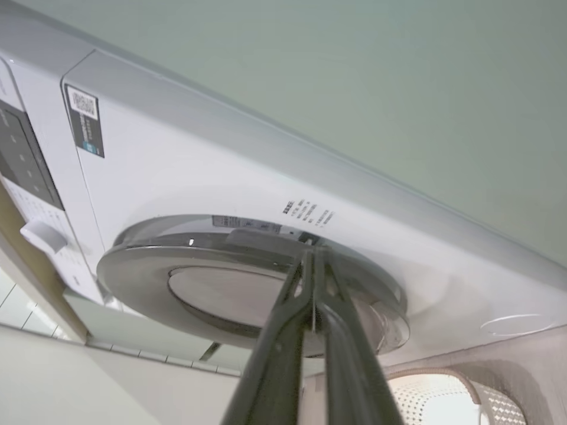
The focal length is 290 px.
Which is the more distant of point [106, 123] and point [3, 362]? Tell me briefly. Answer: Probably point [3, 362].
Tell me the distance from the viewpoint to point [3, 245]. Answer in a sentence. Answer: Its depth is about 21 inches.
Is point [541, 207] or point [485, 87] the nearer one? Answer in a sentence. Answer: Point [485, 87] is closest.
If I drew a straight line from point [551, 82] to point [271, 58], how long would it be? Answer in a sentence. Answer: It's about 8 inches.
